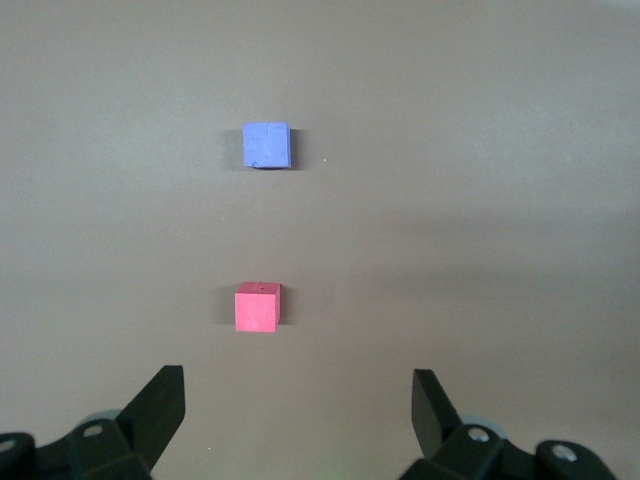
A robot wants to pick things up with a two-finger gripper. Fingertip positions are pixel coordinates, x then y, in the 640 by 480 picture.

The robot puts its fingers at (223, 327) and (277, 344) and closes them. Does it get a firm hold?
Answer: No

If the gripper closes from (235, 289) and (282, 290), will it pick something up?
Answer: Yes

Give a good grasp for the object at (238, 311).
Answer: [[232, 305], [284, 306]]

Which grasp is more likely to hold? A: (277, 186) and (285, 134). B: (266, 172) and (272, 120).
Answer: B

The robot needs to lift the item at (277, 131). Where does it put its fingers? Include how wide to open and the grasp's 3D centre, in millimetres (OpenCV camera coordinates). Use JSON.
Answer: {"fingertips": [[241, 146], [297, 146]], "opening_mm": 81, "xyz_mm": [-78, -142, 563]}

